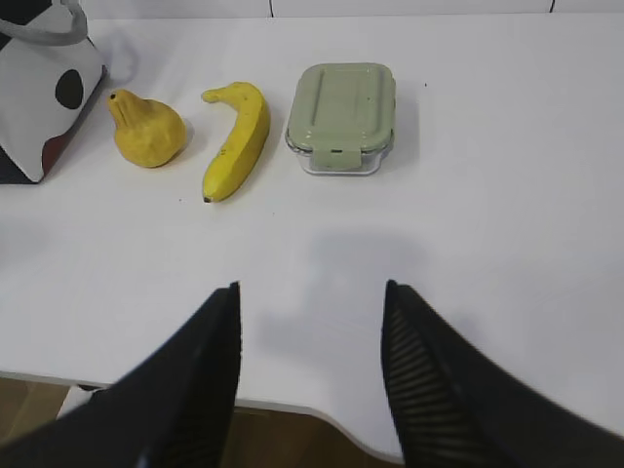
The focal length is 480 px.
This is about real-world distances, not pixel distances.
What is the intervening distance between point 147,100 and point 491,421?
511mm

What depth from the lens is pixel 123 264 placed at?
45.3 centimetres

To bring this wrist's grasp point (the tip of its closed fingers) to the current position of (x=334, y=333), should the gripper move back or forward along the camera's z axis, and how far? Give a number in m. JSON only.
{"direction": "forward", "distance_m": 0.269}

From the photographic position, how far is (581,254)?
0.42 meters

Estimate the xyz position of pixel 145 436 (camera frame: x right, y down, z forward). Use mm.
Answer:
(-22, 28, 62)

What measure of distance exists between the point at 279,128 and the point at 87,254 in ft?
0.81

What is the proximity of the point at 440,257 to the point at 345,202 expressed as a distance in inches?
4.28

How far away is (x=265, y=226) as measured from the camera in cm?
46.7

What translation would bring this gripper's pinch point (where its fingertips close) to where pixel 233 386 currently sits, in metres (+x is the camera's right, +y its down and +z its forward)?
(-0.017, 0.014, -0.010)

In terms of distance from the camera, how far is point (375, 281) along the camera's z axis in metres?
0.42

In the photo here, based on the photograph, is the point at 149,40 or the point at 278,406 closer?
the point at 278,406

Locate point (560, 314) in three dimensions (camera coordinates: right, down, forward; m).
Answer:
(0.196, 0.078, 0.384)

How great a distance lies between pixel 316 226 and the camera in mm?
462

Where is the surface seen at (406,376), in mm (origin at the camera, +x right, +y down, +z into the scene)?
(19, 33, 99)

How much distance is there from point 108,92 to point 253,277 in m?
0.37

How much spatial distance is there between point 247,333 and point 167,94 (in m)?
0.37

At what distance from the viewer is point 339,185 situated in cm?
49.4

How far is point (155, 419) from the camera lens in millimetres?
66

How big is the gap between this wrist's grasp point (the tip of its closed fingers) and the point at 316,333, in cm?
27.9

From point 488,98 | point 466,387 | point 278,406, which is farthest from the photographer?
point 488,98

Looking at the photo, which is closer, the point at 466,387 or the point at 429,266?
the point at 466,387

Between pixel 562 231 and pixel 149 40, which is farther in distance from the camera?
pixel 149 40

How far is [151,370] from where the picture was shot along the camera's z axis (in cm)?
8.0

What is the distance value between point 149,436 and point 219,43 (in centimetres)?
70.2

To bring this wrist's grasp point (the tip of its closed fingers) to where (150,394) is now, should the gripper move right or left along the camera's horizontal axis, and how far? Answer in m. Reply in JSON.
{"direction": "left", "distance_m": 0.024}

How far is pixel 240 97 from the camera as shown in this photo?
553 mm

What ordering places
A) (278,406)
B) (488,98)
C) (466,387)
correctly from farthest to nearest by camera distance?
(488,98), (278,406), (466,387)
